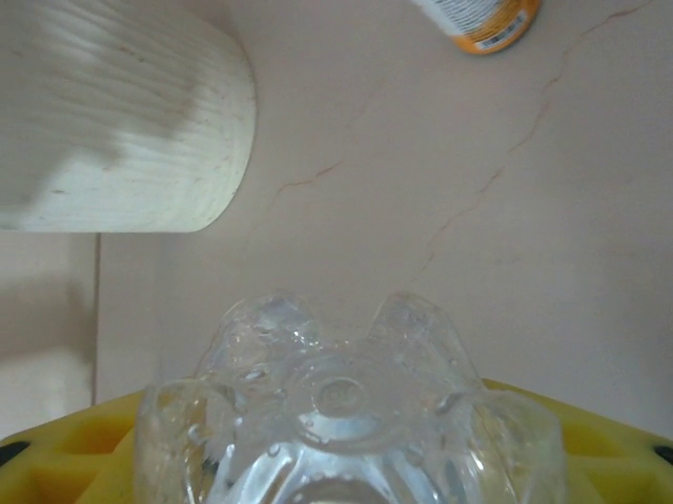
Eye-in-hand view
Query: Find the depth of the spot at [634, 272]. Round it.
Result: 20 centimeters
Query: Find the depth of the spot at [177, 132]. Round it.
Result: 33 centimeters
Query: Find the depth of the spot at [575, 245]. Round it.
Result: 22 centimeters
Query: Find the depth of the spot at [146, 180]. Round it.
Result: 33 centimeters
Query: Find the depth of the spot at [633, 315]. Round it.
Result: 20 centimeters
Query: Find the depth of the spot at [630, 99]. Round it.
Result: 20 centimeters
